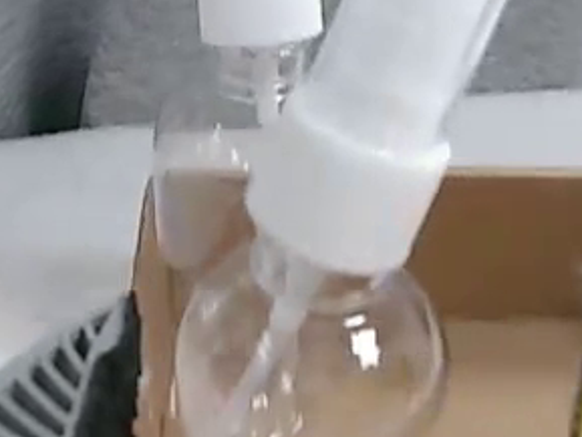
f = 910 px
Is point (x=568, y=295) nearer than 0.15 metres to the camera or not? Answer yes or no.
=> no
Is point (x=99, y=43) nearer than 0.6 metres to the camera or not? Answer yes or no.
=> yes
Is point (x=127, y=222) nearer than 0.13 metres to the camera or not? Answer yes or no.
=> no
Is point (x=97, y=101) nearer than 0.6 metres to the camera or not? Answer yes or no.
=> yes
Is point (x=97, y=152) nearer than 0.2 metres to the camera or not? Answer yes or no.
=> no
